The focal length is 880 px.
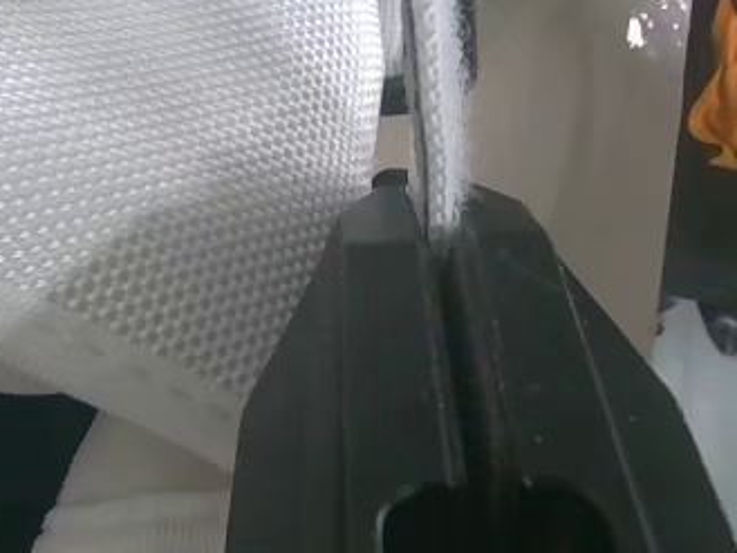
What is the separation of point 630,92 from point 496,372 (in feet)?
0.71

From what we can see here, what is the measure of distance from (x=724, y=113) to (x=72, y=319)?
3.045 feet

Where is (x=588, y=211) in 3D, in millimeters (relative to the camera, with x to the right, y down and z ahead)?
(56, -17, 226)

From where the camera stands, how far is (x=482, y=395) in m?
0.07

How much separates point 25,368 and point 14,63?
0.108 ft

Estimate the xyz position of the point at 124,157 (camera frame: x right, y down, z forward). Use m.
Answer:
(-0.026, -0.013, 0.092)

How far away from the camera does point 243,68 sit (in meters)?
0.10

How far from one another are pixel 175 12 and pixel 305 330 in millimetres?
54

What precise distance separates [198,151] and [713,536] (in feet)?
0.21

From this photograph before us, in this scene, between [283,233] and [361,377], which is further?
[283,233]

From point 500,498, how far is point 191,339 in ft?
0.13

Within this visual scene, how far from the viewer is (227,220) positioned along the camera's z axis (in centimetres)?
9.5

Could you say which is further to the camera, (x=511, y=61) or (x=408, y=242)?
(x=511, y=61)

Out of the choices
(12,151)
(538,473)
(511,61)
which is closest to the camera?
(538,473)

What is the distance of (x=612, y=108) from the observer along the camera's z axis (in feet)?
0.82

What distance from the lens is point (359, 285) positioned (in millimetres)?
72

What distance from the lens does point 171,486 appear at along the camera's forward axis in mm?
90

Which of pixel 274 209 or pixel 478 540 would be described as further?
pixel 274 209

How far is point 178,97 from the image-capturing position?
98 mm

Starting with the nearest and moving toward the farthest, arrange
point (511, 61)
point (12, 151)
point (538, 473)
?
point (538, 473)
point (12, 151)
point (511, 61)

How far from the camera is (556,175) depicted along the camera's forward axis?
0.22 m

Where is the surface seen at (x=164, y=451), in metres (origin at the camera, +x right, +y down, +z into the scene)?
(-0.020, 0.017, 0.090)

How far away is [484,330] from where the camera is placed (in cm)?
6.7
